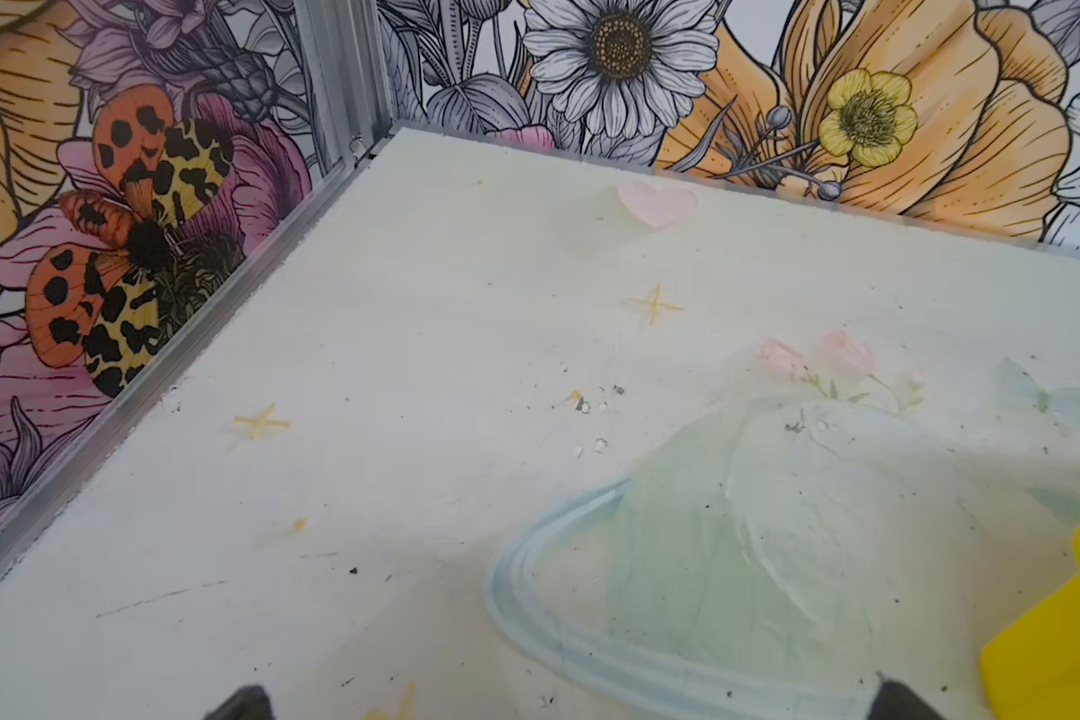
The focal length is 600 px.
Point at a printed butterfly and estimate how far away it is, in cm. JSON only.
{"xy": [90, 304], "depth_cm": 29.3}
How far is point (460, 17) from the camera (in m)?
0.42
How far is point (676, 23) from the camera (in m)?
0.39
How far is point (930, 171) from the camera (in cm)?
40.4
